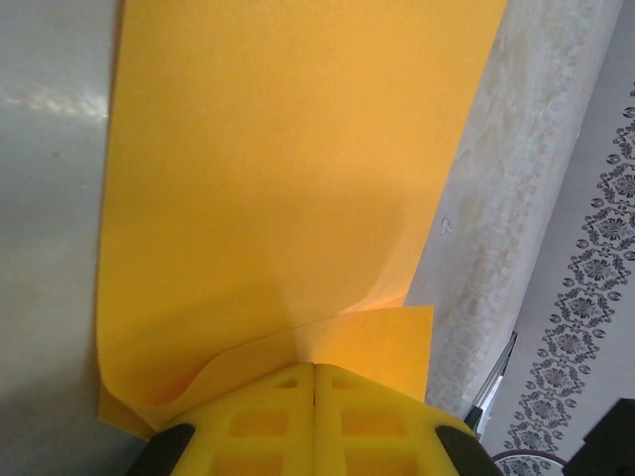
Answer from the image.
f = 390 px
<question>What distance separates the surface at [502, 320] from the camera?</question>
<answer>16.1 inches</answer>
<question>Which one is more distant from the lens: the surface at [306, 155] or the surface at [455, 413]?</question>
<answer>the surface at [455, 413]</answer>
<question>Camera distance of the surface at [330, 119]?</question>
<answer>3.0 inches</answer>
<question>Work out which of the surface at [401, 55] and the surface at [409, 381] is closer to the camera.</question>
<answer>the surface at [401, 55]</answer>
<question>how far apart the surface at [455, 413] and the surface at [306, 155]</question>
<answer>13.2 inches</answer>
<question>Along the viewing direction, how far away is the surface at [468, 57]?</question>
<answer>4.6 inches</answer>
<question>Next, the distance between the surface at [401, 55] and the surface at [330, 119].</question>
<answer>1.1 inches</answer>
